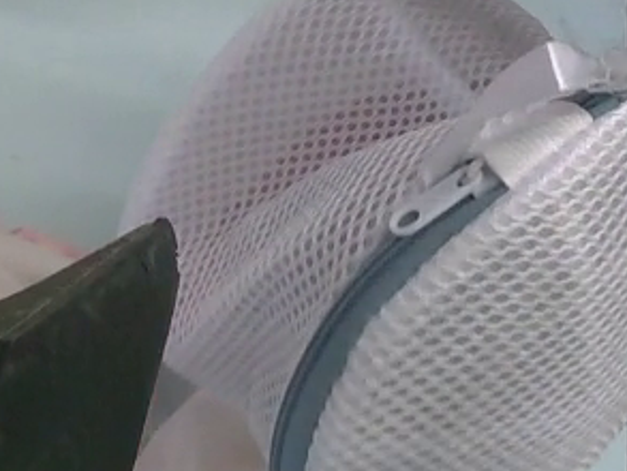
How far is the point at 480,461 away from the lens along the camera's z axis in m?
0.202

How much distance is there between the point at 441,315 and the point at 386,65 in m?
0.084

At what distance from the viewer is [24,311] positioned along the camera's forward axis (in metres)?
0.106

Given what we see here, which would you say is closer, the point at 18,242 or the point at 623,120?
the point at 623,120

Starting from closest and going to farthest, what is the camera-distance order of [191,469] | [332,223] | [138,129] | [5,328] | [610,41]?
[5,328] → [332,223] → [191,469] → [138,129] → [610,41]

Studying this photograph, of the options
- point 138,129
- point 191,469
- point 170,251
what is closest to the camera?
point 170,251

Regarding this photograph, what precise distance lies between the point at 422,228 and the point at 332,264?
0.031 meters

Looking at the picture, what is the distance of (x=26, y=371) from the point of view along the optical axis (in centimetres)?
10.0

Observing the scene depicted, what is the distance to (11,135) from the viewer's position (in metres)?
0.434

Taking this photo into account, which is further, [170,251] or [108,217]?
[108,217]

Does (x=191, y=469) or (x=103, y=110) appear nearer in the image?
(x=191, y=469)

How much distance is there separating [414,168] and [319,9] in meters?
0.074

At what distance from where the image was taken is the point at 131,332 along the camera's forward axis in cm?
13.2

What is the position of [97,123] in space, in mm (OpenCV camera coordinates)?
(-109, -59, 441)

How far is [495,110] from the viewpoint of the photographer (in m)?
0.171

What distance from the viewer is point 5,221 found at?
0.418 metres

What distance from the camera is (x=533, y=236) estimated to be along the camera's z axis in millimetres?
165

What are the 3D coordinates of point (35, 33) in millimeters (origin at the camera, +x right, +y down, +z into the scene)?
(-147, -109, 456)

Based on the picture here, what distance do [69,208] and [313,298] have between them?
0.843ft

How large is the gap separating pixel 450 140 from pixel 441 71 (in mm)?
49

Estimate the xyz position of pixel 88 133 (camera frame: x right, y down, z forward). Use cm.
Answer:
(-11.3, -5.3, 43.9)

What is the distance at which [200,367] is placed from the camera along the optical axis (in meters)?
0.222

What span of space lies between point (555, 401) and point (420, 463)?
0.113ft
